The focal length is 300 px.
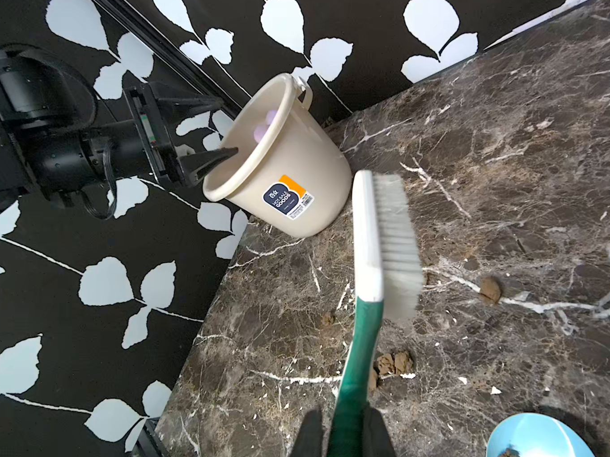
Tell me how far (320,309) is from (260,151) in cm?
22.5

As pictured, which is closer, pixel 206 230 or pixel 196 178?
pixel 196 178

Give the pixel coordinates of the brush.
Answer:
(393, 233)

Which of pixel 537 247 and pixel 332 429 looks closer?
pixel 332 429

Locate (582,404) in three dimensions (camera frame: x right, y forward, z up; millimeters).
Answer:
(205, 191, -121)

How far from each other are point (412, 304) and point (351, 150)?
1.691 feet

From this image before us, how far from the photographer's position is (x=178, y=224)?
2.520ft

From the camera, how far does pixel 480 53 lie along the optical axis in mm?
457

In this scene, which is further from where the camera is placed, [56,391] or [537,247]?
[56,391]

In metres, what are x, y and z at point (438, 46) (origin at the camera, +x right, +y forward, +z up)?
(0.233, 0.513, 0.291)

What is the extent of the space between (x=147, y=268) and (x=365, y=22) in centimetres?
64.7

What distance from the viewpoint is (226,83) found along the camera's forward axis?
2.641 ft

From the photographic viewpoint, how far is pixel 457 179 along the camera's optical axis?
37.2 cm

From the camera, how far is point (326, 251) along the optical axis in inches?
19.83

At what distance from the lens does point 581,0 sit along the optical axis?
38.0 centimetres

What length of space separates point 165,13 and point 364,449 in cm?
84.3

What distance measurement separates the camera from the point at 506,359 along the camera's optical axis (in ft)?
0.78

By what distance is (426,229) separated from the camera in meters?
0.37
